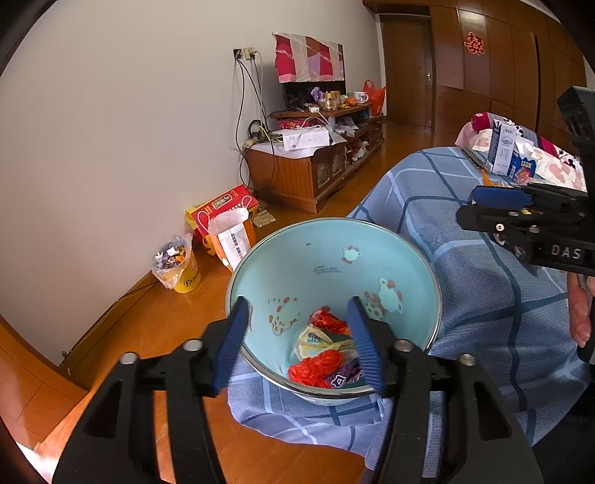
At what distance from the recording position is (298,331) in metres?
0.385

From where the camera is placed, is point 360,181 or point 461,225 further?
point 360,181

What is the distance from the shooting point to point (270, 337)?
0.319 meters

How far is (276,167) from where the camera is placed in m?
1.290

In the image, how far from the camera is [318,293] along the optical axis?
37.7cm

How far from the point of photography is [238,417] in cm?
32.7

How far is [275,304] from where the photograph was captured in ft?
1.096

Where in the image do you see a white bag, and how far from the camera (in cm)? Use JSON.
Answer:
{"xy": [231, 238], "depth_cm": 95.1}

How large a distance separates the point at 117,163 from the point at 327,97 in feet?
4.010

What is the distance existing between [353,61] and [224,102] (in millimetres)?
2127

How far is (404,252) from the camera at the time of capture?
0.255 meters

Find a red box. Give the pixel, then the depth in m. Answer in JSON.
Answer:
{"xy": [223, 205], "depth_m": 1.110}

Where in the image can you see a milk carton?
(502, 149)

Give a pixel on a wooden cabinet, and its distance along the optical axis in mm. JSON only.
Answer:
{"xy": [309, 168], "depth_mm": 1184}

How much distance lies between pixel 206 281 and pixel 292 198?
70.7 centimetres

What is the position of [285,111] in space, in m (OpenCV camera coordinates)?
(-0.084, -0.899, 1.368)

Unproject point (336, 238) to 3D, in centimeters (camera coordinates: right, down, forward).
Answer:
(5.3, -1.0, 31.6)

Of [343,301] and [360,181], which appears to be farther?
[360,181]

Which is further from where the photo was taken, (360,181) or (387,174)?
(360,181)

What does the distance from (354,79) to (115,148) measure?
2.774 meters

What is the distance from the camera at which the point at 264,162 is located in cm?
131.0

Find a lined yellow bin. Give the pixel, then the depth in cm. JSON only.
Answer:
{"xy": [179, 264], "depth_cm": 90.7}

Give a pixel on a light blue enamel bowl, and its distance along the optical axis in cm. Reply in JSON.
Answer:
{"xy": [335, 223], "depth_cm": 30.3}
